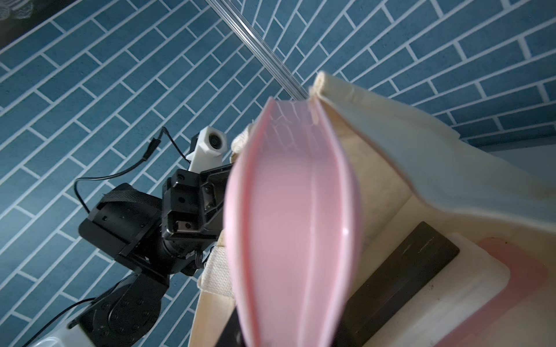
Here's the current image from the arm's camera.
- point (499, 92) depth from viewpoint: 13.5 inches
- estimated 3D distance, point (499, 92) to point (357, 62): 10.2 inches
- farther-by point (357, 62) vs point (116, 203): 9.4 inches
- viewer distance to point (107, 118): 18.0 inches
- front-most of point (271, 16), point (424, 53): Point (424, 53)
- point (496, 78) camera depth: 13.0 inches
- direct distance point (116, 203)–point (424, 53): 21.0 inches
